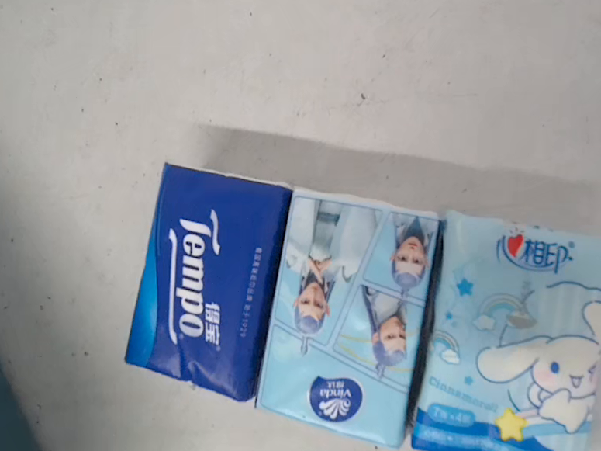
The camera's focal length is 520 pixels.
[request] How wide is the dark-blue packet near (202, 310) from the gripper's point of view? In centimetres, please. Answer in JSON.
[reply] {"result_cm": 4.9}
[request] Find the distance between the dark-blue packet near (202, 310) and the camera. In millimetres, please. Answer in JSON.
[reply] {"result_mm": 186}
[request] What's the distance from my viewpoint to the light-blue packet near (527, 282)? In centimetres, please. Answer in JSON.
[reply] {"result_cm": 15.8}
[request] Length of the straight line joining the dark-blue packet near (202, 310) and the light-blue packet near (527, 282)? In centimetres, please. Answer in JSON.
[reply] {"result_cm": 10.9}
